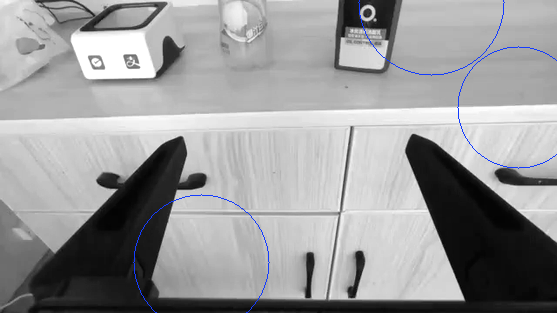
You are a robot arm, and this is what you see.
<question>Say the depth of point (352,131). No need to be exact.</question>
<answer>roughly 0.32 m</answer>
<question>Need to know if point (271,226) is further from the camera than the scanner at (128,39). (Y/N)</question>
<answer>Y</answer>
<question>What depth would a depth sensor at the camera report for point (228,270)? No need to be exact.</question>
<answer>roughly 0.50 m</answer>
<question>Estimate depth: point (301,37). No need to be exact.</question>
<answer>roughly 0.47 m</answer>
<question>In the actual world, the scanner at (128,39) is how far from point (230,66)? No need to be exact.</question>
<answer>roughly 0.12 m</answer>
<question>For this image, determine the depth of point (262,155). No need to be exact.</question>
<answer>roughly 0.34 m</answer>
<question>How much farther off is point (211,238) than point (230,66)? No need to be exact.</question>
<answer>roughly 0.07 m</answer>
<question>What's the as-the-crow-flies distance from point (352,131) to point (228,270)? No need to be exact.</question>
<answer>roughly 0.34 m</answer>
